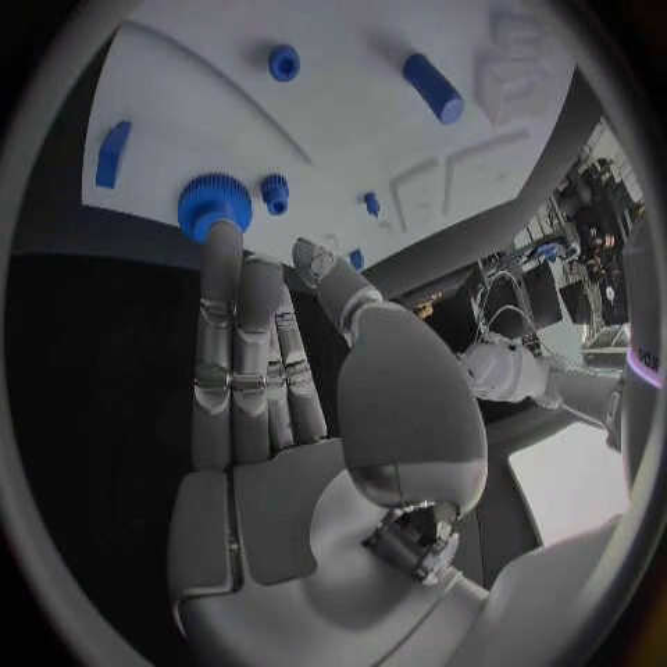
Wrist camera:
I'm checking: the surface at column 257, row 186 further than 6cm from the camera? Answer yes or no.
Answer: Yes
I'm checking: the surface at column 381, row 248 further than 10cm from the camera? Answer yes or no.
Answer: Yes
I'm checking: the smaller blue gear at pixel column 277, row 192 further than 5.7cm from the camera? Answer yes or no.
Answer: Yes
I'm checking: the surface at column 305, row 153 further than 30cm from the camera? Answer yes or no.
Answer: No
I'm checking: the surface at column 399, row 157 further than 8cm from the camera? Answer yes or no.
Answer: Yes
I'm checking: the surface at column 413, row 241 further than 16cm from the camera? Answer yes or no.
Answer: Yes
